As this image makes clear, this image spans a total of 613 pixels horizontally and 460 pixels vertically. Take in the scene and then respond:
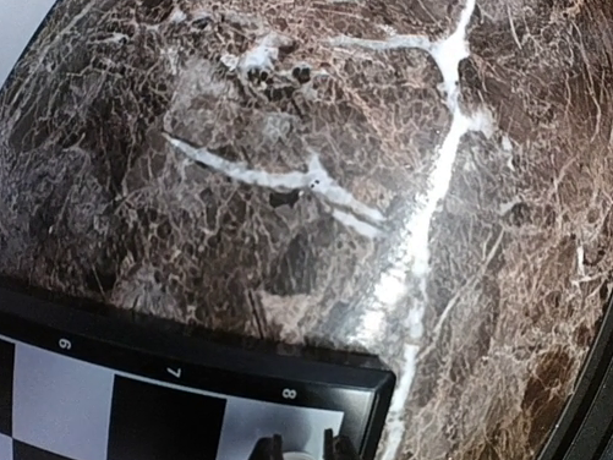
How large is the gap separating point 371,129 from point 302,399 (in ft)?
0.274

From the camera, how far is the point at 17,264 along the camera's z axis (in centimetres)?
11.1

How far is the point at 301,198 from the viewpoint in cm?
12.6

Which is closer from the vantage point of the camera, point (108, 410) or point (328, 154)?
point (108, 410)

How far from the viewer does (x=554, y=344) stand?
0.462ft

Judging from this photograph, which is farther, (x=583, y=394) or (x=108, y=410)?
(x=583, y=394)

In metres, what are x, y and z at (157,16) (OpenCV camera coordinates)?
(-0.048, -0.070, 0.119)

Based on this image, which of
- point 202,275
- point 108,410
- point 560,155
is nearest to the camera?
point 108,410

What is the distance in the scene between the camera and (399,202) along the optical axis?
0.428ft

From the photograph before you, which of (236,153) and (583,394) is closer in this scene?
(236,153)

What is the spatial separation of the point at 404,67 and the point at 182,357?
11.3 centimetres

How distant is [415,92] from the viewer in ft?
0.433

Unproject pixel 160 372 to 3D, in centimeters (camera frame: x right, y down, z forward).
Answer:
(-3.8, 3.8, 10.3)

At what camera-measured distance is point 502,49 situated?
5.44 inches

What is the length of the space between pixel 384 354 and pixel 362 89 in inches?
3.34

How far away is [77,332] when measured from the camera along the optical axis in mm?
99

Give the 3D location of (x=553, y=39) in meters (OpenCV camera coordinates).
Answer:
(0.104, -0.079, 0.143)

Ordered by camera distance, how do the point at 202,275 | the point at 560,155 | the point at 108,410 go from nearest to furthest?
the point at 108,410
the point at 202,275
the point at 560,155

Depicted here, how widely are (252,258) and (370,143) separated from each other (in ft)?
0.167

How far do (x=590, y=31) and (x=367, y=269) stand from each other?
0.501 feet

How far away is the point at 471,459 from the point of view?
0.135 m

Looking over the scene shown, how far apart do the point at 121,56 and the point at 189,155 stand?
0.041 m

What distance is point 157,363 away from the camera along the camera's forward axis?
4.04 inches
